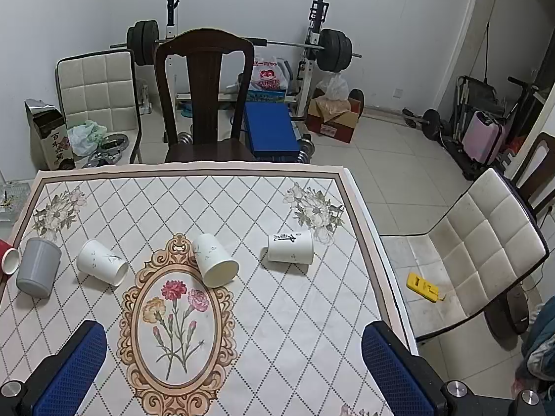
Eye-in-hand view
Which edge of the photo, right or left, is the grey cup at (39, 264) farther from?
Answer: right
Should someone behind the camera, looking the same way, grab the grey cup at (39, 264) with their left or right hand if they want to reach across their body?
Answer: right
